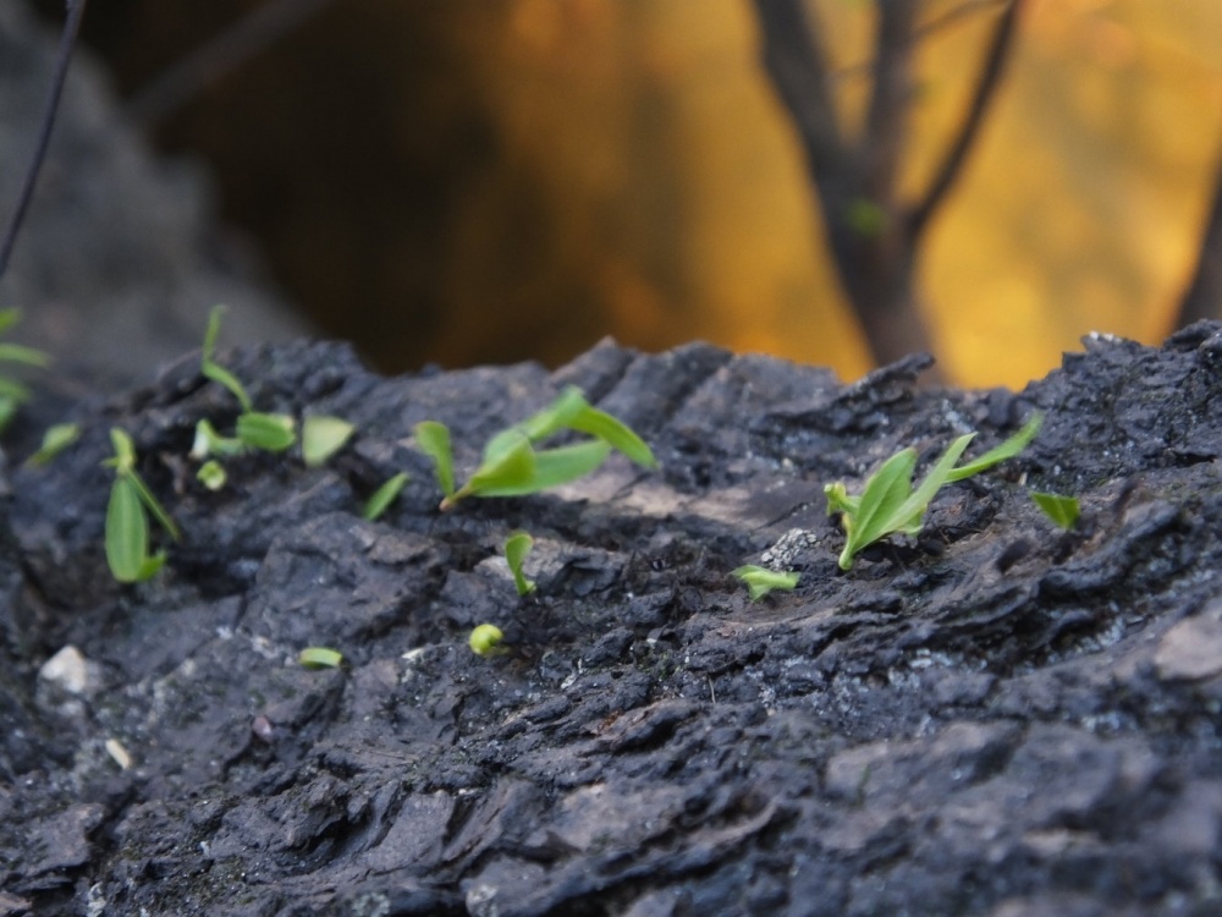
Let me know the depth of the small green leaf @ (x=546, y=470). Use centimeters. Round it. Just the number. 23
Check whether the width of the small green leaf @ (x=546, y=470) is under 2 cm. Return a boolean. True
At what distance from the camera does the green sprout @ (x=527, y=460) appear (centimeters)? Round it. Just the number. 23
Sanity check: how long is the small green leaf @ (x=546, y=470) really (centimeters)? Round it. Just the number. 2
